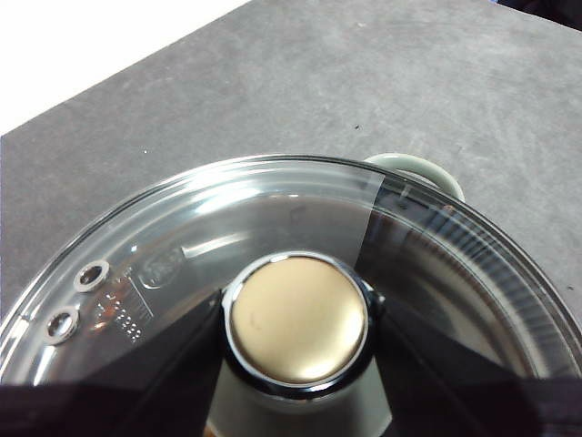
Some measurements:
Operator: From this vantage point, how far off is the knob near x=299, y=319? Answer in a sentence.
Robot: It's roughly 10.8 cm from the lens.
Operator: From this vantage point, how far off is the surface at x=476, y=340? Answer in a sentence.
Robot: It's roughly 16.4 cm from the lens.
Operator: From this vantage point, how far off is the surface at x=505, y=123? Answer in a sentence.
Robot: It's roughly 46.1 cm from the lens.
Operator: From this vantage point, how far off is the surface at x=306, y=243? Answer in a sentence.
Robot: It's roughly 19.6 cm from the lens.
